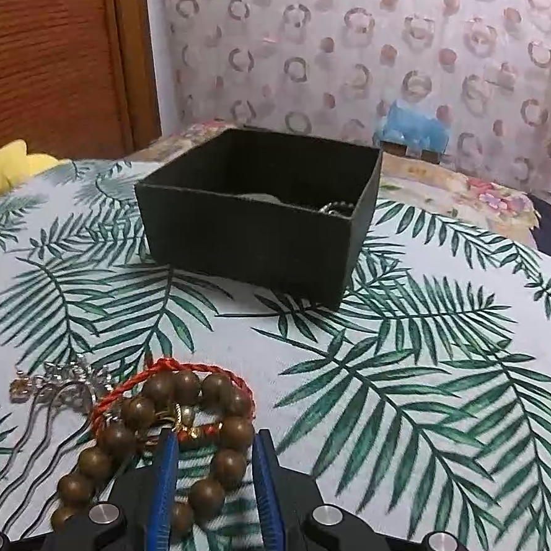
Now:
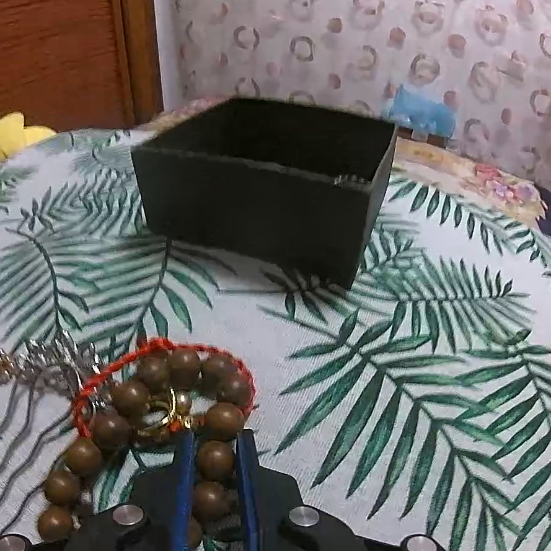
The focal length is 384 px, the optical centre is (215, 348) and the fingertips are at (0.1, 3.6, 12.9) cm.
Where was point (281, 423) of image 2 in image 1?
[275, 431]
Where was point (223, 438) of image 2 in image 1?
[235, 447]
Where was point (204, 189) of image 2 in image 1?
[202, 222]
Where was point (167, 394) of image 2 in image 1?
[172, 408]
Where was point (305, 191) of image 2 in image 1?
[294, 221]
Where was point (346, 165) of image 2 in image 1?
[333, 194]
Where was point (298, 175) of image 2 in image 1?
[288, 207]
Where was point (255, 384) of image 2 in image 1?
[254, 399]
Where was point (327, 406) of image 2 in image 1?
[317, 416]
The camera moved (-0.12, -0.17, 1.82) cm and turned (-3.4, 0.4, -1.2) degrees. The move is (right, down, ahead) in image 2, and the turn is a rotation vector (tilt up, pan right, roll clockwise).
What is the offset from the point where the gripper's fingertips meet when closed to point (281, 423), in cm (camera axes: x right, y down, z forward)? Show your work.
Same point in image 1: (275, 431)
Lens distortion: too large to triangulate
Depth ≈ 14.1 cm
Right of the camera = (x - centre x) × depth / focal length = (281 - 215) × 14.1 / 384 = 2.4 cm
Down from the camera = (y - centre y) × depth / focal length = (423 - 348) × 14.1 / 384 = 2.8 cm
From the fingertips = (right, down, depth) - fingertips = (2.4, 2.8, 14.1) - (0.1, 3.6, 12.9) = (2.3, -0.8, 1.2) cm
Between the fingers? maybe
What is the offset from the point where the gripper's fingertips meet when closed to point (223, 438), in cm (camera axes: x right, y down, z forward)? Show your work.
Same point in image 1: (235, 447)
Lens distortion: too large to triangulate
Depth ≈ 12.6 cm
Right of the camera = (x - centre x) × depth / focal length = (223 - 215) × 12.6 / 384 = 0.3 cm
Down from the camera = (y - centre y) × depth / focal length = (438 - 348) × 12.6 / 384 = 3.0 cm
From the fingertips = (right, down, depth) - fingertips = (0.3, 3.0, 12.6) - (0.1, 3.6, 12.9) = (0.2, -0.6, -0.3) cm
Between the fingers? yes
